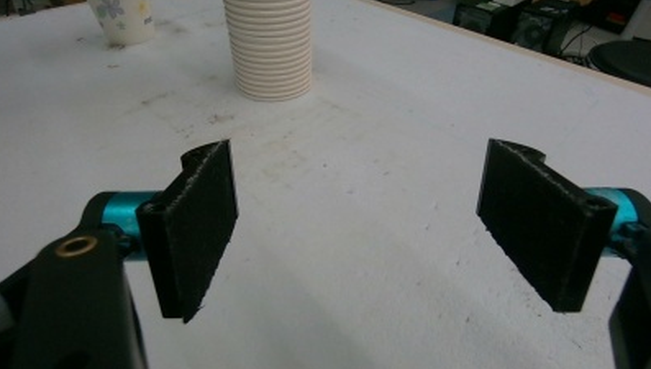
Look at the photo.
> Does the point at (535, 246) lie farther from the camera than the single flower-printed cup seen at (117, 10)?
No
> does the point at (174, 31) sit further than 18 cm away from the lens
Yes
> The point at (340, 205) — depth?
~22.9 cm
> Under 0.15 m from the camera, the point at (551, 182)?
Yes
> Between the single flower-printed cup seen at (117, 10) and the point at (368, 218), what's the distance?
~36.0 cm
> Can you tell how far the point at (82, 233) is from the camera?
~7.1 cm
